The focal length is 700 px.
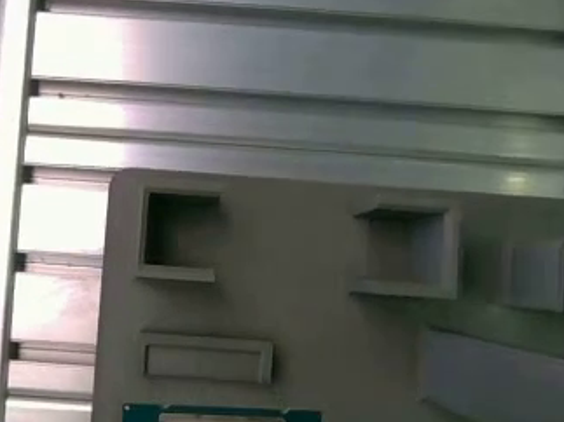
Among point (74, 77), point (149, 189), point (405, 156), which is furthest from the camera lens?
point (405, 156)

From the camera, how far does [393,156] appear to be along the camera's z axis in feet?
1.078

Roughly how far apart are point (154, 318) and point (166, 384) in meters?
0.029

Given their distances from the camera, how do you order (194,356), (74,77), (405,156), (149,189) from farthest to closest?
(405,156)
(74,77)
(194,356)
(149,189)

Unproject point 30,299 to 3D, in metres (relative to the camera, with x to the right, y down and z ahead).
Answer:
(-0.112, 0.039, 0.297)

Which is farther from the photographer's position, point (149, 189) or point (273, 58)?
point (273, 58)

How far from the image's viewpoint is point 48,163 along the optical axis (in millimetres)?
304

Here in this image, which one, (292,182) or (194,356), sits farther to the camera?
(292,182)

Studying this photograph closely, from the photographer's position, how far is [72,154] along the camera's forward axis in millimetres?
306

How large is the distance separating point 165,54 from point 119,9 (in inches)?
1.20

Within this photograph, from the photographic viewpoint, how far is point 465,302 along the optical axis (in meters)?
0.321

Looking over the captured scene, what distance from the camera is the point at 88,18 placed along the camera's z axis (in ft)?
1.019

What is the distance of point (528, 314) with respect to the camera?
32.6cm

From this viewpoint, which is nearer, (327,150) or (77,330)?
(77,330)

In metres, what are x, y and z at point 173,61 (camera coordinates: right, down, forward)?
(-0.050, -0.068, 0.315)

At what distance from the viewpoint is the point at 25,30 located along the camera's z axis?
0.305 metres

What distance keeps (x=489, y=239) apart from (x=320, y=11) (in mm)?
129

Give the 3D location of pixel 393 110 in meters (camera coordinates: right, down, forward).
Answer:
(0.050, -0.046, 0.330)

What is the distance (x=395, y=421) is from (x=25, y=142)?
20.7 cm

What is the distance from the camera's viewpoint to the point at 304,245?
31.2 centimetres

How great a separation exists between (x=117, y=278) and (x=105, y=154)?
5.7 centimetres

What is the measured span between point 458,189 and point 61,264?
0.184 m

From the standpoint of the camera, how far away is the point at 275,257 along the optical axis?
309mm
